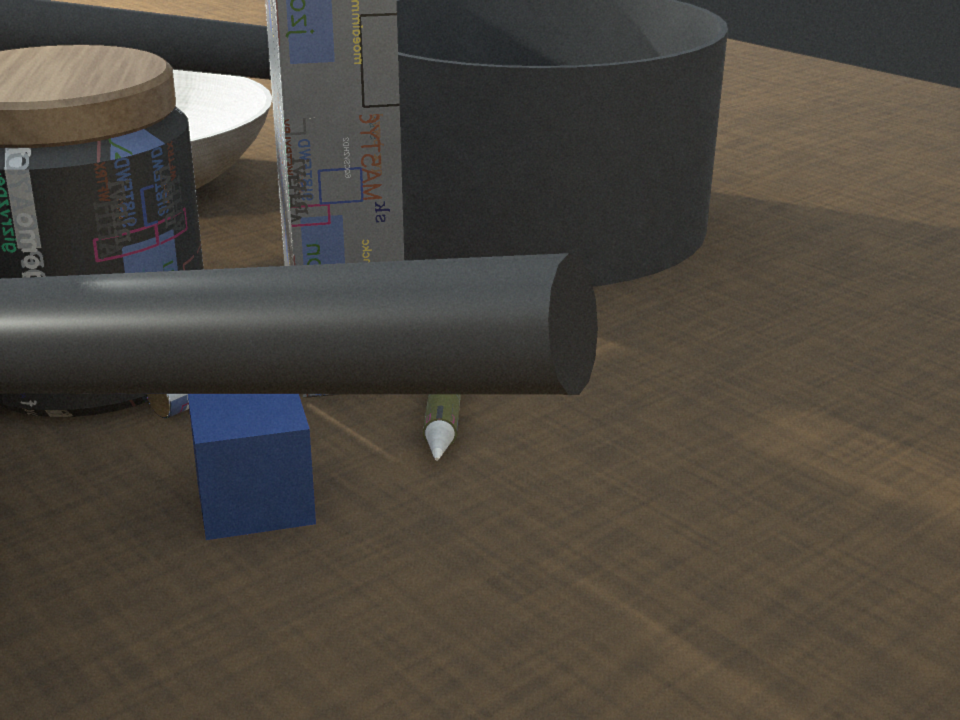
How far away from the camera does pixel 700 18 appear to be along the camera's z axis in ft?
2.024

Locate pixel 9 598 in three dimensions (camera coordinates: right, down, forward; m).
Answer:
(-0.130, 0.066, 0.366)

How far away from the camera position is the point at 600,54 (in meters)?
0.671

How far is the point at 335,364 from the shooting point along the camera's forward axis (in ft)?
0.690

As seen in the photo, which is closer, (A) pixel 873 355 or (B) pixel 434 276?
(B) pixel 434 276

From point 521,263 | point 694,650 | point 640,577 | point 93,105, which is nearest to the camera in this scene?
point 521,263

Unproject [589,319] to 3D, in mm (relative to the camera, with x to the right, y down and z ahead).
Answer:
(17, -6, 210)

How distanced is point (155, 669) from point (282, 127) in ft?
0.621

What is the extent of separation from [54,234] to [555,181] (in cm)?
20.4

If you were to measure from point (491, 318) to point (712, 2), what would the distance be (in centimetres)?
448.2

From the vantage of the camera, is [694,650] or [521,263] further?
[694,650]

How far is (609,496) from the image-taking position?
41.3cm

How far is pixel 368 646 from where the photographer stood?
34.7 centimetres

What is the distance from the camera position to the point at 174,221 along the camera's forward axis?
1.482 feet

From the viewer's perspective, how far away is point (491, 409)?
46.5cm

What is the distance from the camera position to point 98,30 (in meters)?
0.524

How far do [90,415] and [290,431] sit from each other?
11.2cm
